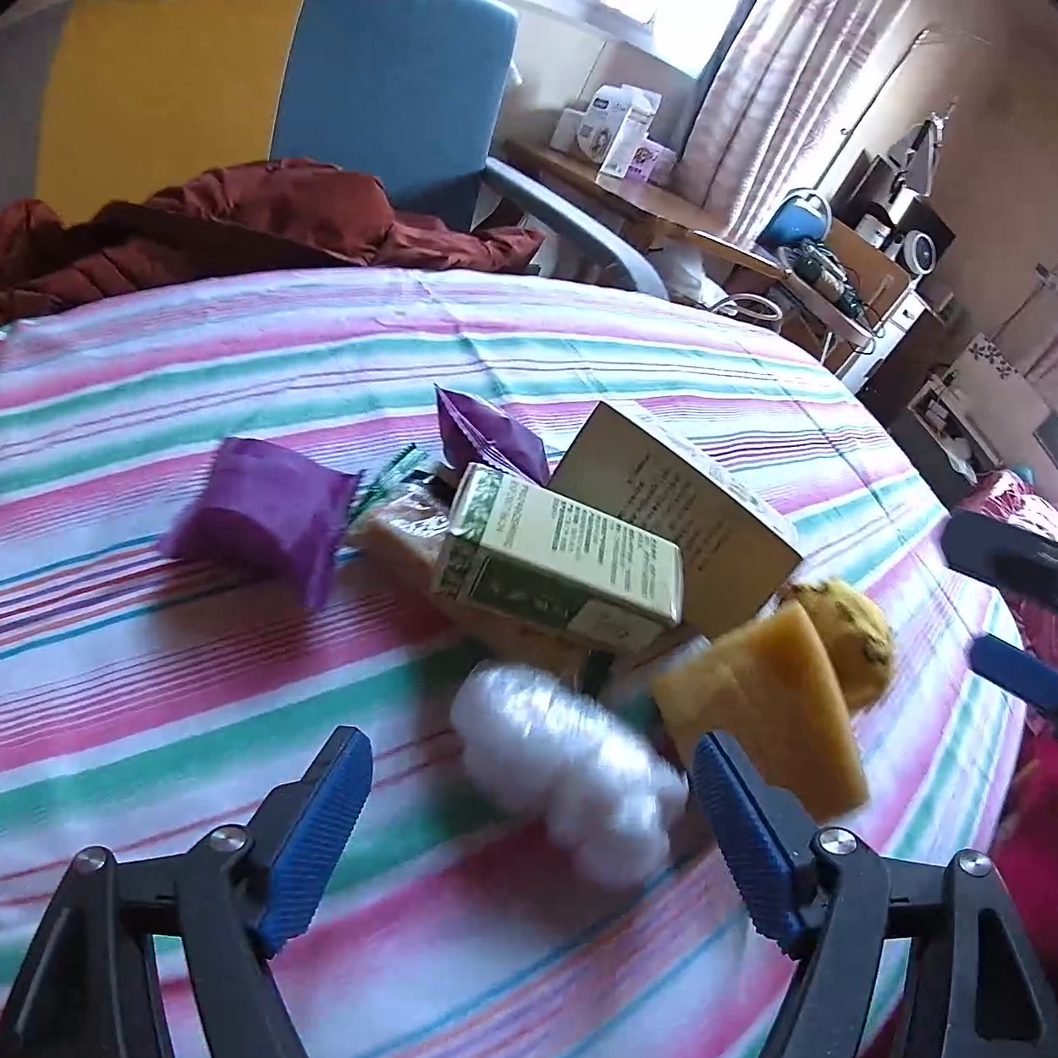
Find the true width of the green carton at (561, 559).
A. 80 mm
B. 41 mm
B. 41 mm
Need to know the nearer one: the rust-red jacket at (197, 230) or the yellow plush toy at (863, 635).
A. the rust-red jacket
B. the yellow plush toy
B. the yellow plush toy
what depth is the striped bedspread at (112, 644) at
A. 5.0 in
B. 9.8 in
A. 5.0 in
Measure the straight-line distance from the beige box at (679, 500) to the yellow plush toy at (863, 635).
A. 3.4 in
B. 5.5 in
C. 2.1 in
A. 3.4 in
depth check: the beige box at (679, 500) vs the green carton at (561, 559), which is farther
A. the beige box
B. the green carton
A. the beige box
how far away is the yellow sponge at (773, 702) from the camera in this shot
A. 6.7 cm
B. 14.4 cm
B. 14.4 cm
